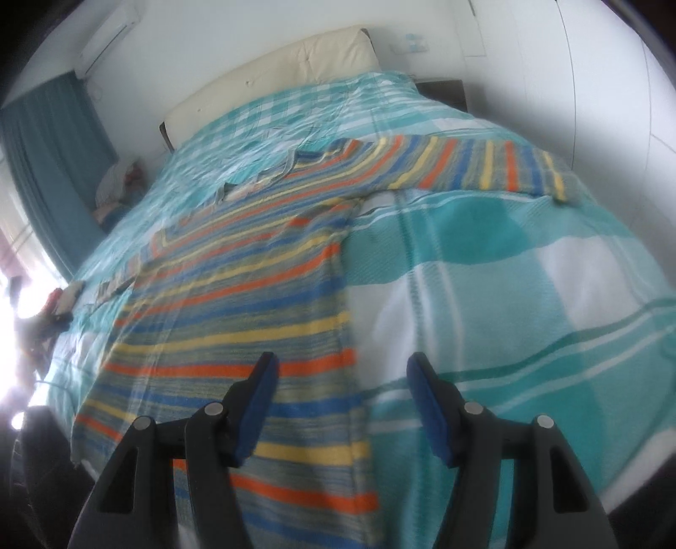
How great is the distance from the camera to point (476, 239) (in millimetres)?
170

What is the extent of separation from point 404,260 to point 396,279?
1.9 cm

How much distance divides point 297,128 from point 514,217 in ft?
2.878

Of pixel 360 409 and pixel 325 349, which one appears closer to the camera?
pixel 360 409

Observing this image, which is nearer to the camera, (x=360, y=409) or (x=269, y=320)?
(x=360, y=409)

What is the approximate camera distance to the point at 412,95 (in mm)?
734

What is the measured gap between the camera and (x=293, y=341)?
0.162 m

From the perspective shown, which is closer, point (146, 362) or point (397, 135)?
point (146, 362)

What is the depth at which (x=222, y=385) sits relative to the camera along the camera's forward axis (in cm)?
15.6

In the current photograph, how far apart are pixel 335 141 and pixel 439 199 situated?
0.257m

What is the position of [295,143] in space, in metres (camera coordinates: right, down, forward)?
(-0.104, -0.329, 0.513)

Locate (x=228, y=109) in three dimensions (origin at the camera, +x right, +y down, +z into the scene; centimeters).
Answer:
(-76.4, -121.8, 131.2)

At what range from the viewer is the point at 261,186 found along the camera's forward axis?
1.256 ft

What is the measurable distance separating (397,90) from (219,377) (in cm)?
117.7

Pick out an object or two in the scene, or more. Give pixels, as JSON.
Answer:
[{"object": "teal curtain", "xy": [51, 148]}, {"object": "cream headboard cushion", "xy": [287, 63]}]

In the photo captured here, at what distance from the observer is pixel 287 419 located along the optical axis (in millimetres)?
131

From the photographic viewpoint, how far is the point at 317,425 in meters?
0.123

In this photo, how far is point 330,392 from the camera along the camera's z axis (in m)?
0.132
